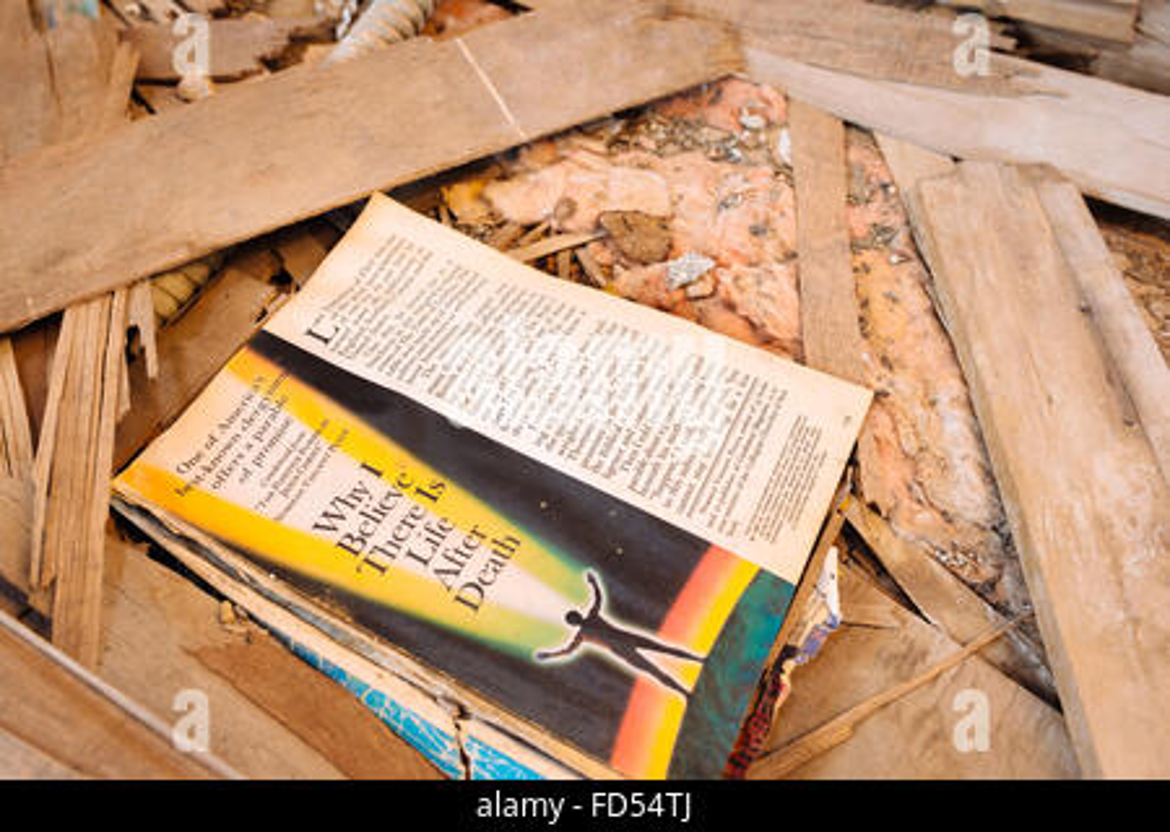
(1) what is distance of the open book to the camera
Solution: approx. 0.293 m
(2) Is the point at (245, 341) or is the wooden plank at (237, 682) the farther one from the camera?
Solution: the point at (245, 341)
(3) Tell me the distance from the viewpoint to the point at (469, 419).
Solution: approx. 0.309 m
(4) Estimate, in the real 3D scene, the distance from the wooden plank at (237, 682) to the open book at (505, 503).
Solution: approx. 0.093 m
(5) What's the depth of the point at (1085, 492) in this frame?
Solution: approx. 0.300 m
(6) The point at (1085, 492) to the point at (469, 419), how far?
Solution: approx. 0.203 m
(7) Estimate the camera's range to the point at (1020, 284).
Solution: approx. 0.341 m
